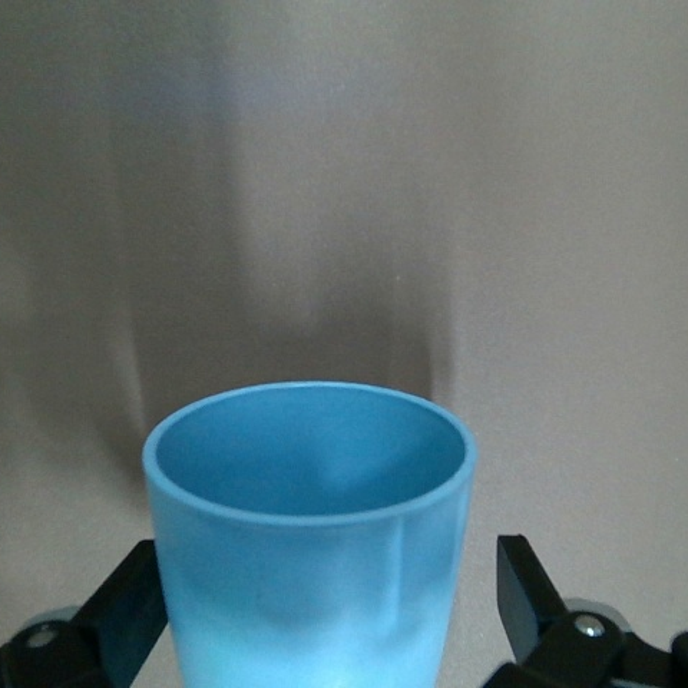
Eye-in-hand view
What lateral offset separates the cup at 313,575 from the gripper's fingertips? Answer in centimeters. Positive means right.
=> -0.1
